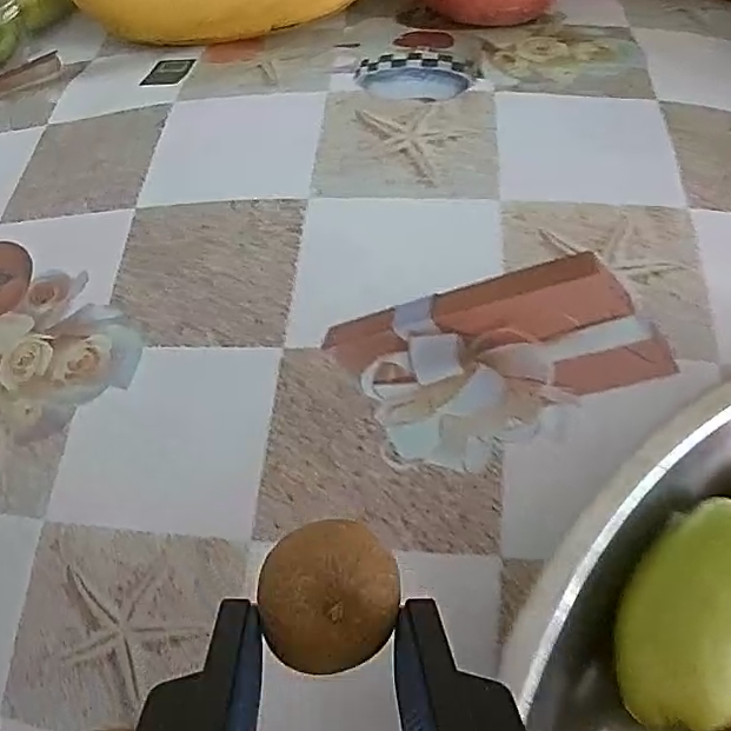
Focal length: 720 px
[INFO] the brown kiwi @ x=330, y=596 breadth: 2.4 cm
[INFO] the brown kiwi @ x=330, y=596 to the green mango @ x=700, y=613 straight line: 8.2 cm
